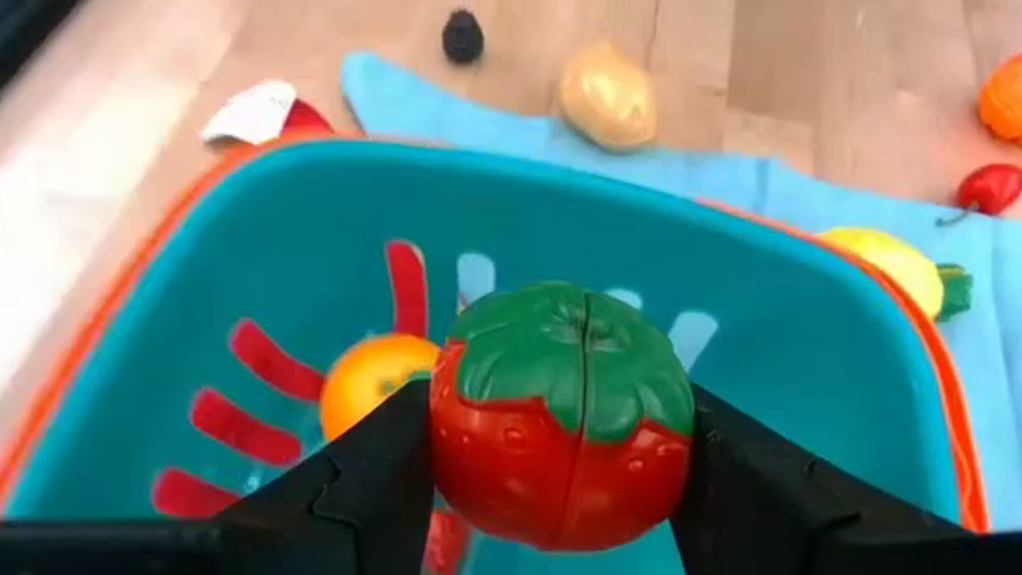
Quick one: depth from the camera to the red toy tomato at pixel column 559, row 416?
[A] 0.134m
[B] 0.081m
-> B
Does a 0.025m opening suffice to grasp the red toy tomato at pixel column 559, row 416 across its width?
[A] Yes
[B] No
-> B
